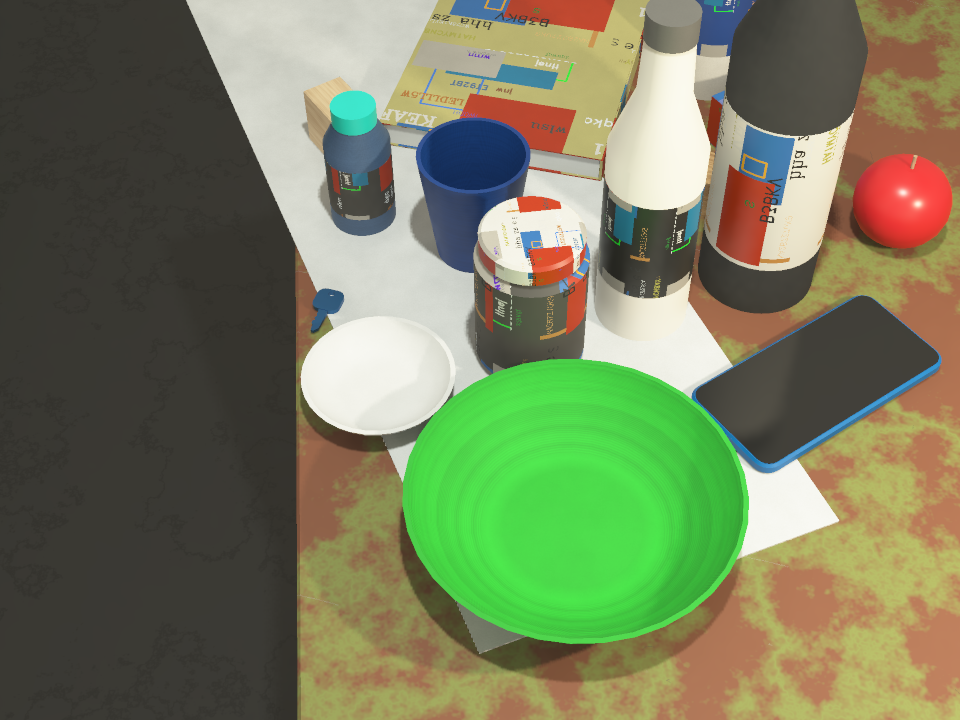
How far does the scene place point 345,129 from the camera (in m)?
0.888

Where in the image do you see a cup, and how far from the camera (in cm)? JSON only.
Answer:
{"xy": [469, 167], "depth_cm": 92.5}

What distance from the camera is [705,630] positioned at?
74.8 centimetres

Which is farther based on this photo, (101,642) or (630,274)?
(101,642)

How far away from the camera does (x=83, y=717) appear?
148.6cm

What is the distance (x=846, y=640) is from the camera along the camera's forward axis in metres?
0.743

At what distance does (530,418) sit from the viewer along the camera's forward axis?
2.699 feet

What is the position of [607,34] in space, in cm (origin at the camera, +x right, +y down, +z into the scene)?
(9.9, -25.2, 106.2)

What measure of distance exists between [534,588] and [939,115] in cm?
51.5

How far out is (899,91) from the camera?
1.047 metres

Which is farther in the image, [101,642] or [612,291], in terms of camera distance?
[101,642]

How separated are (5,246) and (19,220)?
54mm

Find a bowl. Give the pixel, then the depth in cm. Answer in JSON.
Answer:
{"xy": [378, 375], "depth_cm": 86.2}

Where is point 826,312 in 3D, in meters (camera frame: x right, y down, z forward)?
(0.224, -0.031, 0.889)

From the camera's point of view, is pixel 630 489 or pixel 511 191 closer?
pixel 630 489

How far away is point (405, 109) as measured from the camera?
100.6 cm

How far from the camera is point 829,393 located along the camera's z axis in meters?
0.843

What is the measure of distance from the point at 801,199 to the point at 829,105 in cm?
7.0

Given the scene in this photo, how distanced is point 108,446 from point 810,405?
1.114 metres
